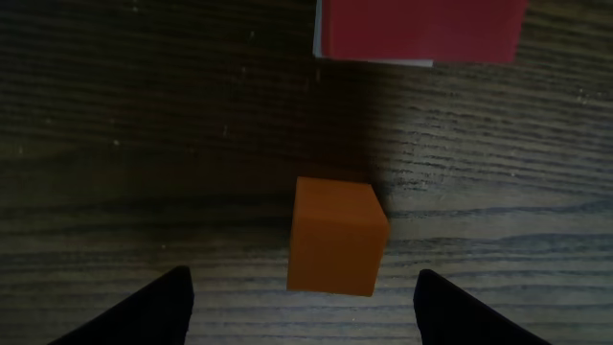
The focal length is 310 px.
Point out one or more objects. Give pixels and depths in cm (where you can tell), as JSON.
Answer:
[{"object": "red block", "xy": [421, 28]}, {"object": "orange cube", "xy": [337, 235], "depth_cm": 8.4}]

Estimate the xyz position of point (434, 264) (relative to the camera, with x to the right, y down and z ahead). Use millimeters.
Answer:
(51, 35, 118)

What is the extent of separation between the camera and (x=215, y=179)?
0.346 feet

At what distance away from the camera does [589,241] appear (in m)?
0.113

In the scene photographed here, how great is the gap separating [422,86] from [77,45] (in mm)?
103

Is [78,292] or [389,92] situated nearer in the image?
[389,92]

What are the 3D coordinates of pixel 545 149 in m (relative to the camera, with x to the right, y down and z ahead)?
(0.081, -0.008, 0.101)

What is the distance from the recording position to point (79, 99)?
0.096 m

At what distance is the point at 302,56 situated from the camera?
0.299ft

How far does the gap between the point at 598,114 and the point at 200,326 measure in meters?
0.162

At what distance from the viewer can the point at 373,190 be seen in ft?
0.349

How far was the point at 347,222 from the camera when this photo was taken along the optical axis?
8.3 centimetres

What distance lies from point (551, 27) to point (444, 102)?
3.4 centimetres

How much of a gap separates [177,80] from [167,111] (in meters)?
0.010

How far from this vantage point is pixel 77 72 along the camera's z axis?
0.304 ft

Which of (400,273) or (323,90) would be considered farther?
(400,273)

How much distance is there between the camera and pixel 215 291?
12.3cm
